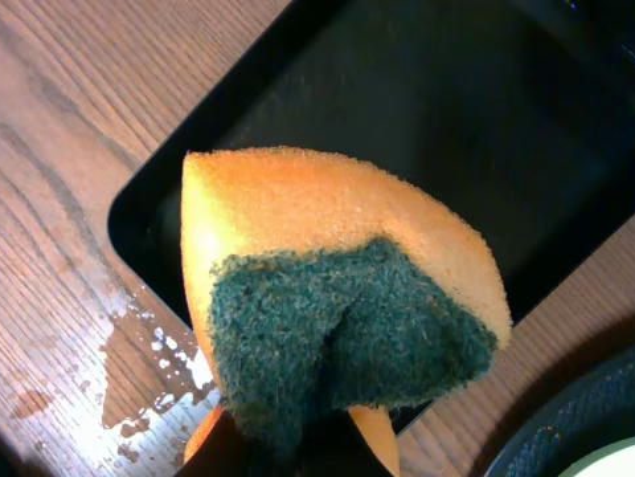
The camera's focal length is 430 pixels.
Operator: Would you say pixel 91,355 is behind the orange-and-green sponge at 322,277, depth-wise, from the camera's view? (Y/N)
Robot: Y
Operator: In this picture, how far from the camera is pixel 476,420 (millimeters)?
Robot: 250 millimeters
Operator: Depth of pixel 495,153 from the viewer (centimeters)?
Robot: 24.5 centimeters
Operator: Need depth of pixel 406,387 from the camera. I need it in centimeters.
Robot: 7.1 centimeters
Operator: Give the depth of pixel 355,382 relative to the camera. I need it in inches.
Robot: 2.8 inches
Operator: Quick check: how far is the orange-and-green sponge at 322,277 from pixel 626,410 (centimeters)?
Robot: 25.8 centimeters
